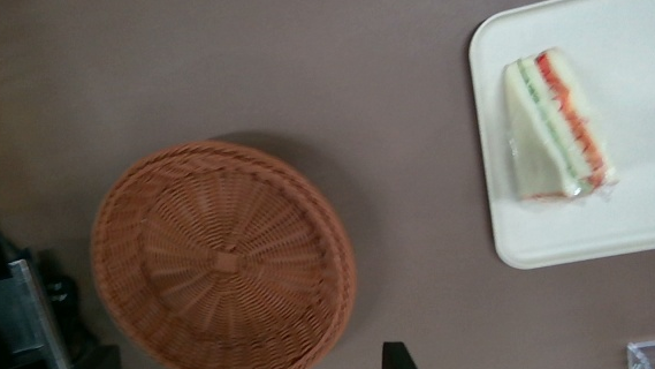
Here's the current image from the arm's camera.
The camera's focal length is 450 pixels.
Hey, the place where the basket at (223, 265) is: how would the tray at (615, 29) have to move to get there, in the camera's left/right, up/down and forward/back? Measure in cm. left 38.4cm, down 23.5cm, forward 11.1cm
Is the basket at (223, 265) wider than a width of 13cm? yep
